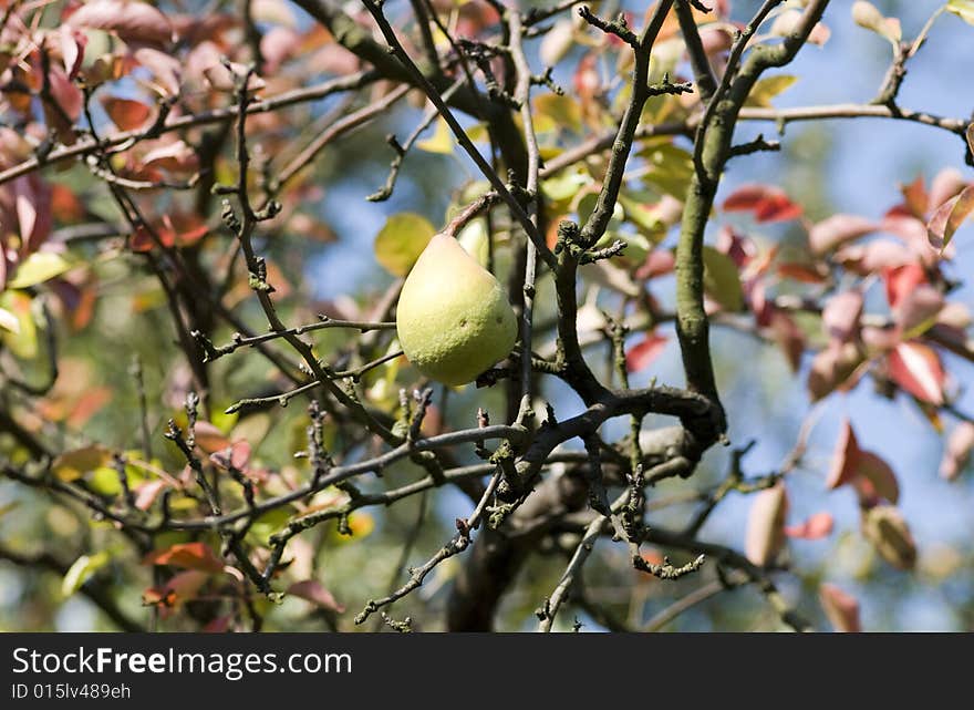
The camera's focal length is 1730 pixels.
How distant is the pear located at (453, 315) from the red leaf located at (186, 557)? 35.2 cm
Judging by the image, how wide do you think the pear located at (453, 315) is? 7.3 cm
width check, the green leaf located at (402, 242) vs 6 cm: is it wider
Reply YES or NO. NO
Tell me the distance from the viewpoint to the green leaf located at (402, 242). 118.2 cm
